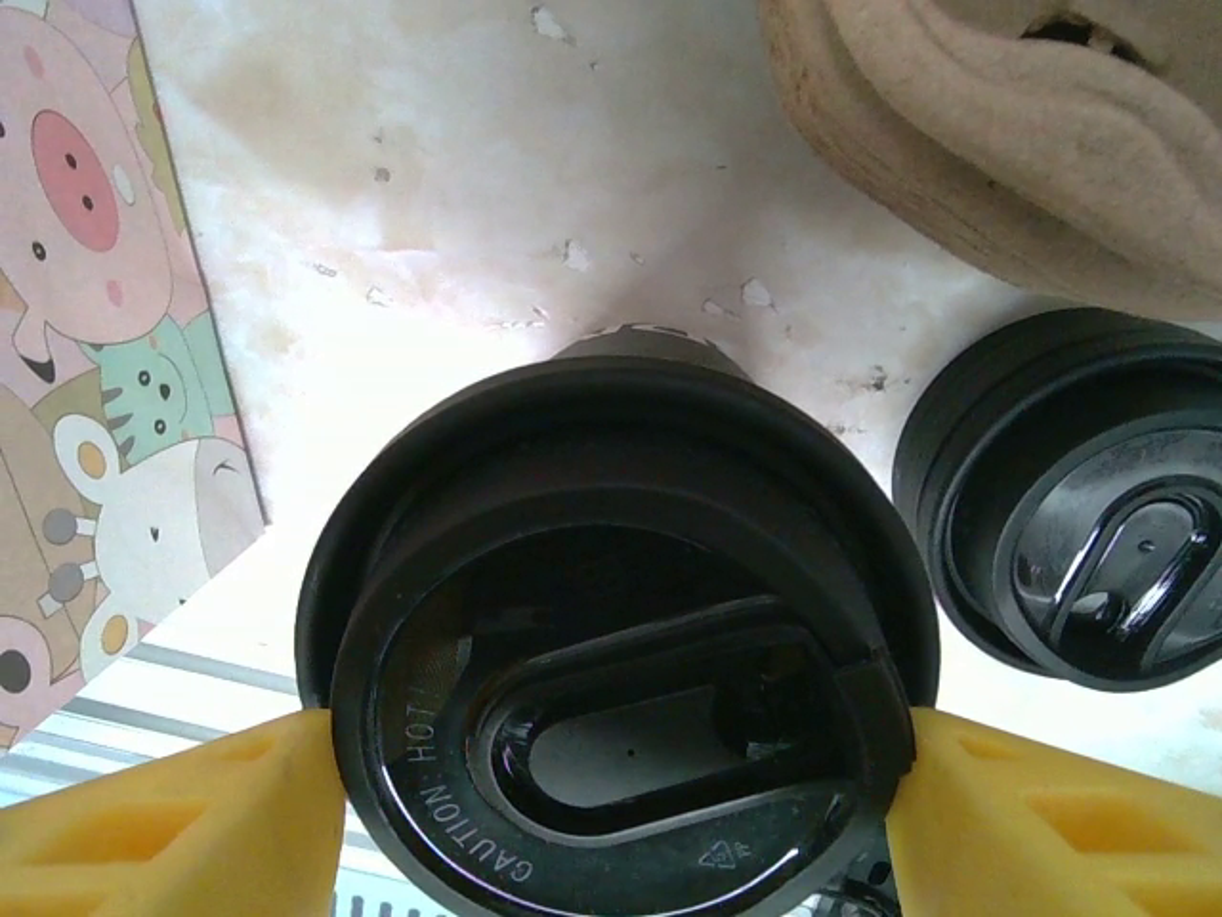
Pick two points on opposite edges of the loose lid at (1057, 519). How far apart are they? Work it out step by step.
Actual size ≈ 8.7 cm
Opposite edges: (1057, 314), (1057, 677)
Apparent size = 677 - 314 = 363 px
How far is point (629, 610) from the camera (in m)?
0.085
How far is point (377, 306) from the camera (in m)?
0.204
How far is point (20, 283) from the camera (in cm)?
14.8
